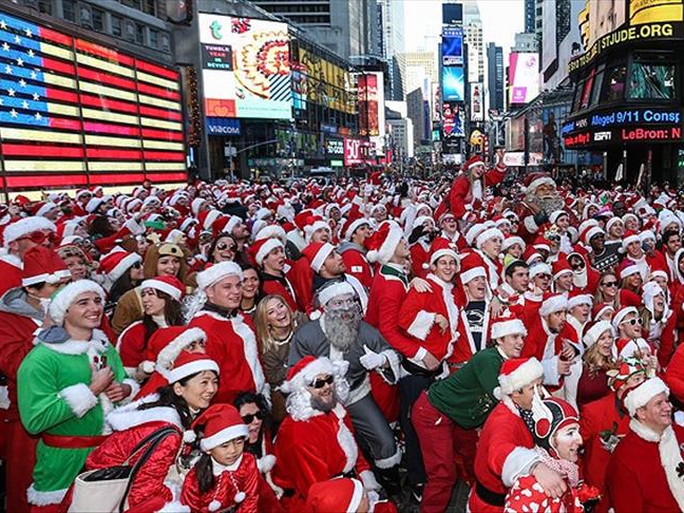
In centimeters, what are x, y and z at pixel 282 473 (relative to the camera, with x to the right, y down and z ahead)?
(-39, 143, 389)

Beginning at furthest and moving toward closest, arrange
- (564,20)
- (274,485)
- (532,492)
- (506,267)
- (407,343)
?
(564,20) → (506,267) → (407,343) → (274,485) → (532,492)

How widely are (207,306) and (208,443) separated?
196 cm

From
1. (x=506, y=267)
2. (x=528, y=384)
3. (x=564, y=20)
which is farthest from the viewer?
(x=564, y=20)

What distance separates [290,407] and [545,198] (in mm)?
9878

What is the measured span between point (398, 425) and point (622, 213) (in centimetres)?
988

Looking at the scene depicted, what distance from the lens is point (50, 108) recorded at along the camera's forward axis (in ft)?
95.8

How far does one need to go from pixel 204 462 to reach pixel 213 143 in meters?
71.6

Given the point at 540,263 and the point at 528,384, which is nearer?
the point at 528,384

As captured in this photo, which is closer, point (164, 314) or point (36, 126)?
point (164, 314)

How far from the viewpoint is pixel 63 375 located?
3.84 meters

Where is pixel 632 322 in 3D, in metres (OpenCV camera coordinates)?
(2.71, 0.61, 5.42)

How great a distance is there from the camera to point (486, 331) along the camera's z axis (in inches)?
214

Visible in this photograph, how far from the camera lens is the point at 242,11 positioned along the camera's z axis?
76512 mm

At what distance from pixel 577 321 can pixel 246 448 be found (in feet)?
11.7

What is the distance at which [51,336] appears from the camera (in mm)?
3869

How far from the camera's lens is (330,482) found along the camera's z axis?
298 centimetres

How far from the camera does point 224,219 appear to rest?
417 inches

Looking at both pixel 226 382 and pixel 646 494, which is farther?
pixel 226 382

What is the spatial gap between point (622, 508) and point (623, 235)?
6837 millimetres

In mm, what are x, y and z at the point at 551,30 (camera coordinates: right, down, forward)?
(24597, -26571, 68630)

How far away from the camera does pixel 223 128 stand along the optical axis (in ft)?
220

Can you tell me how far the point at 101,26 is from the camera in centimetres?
4134
